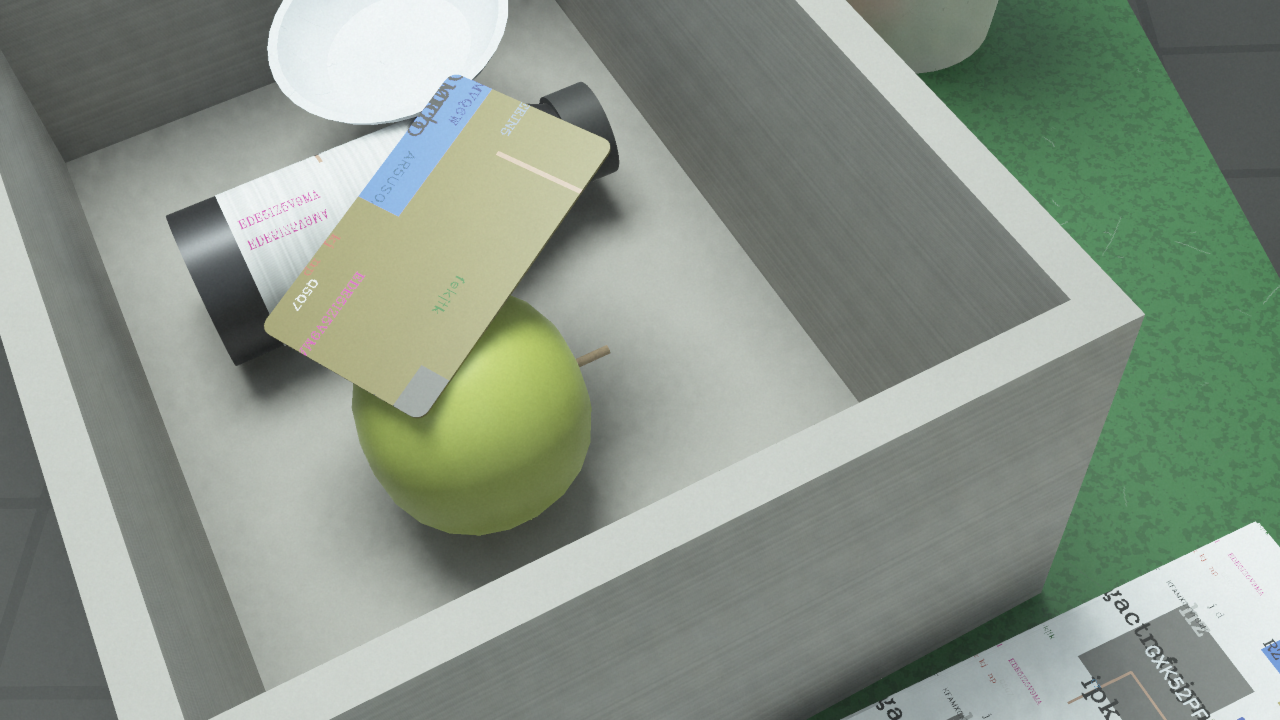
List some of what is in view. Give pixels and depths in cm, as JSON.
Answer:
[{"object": "bowl", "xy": [379, 53], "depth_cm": 44.0}]

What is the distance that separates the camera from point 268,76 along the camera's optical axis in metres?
0.495

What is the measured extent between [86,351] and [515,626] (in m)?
0.140

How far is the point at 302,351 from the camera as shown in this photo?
350 mm

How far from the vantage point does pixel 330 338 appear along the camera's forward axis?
35.0 centimetres

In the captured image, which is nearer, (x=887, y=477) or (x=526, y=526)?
(x=887, y=477)

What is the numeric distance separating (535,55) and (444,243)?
0.536 feet

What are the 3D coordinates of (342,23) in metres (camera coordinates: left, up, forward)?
(0.095, 0.107, 0.449)

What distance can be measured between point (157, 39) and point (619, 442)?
0.689ft

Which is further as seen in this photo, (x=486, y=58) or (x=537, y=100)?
(x=537, y=100)

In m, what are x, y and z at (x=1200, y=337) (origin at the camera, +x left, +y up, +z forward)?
(-0.164, 0.007, 0.412)

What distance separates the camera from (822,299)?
0.395 meters

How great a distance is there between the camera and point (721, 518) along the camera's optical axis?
251 millimetres

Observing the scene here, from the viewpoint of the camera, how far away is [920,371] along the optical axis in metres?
0.354

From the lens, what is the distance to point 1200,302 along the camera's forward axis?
0.420 meters

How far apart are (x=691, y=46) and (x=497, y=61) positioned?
0.113m

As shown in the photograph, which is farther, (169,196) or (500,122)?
(169,196)

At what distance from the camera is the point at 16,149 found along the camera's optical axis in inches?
14.29
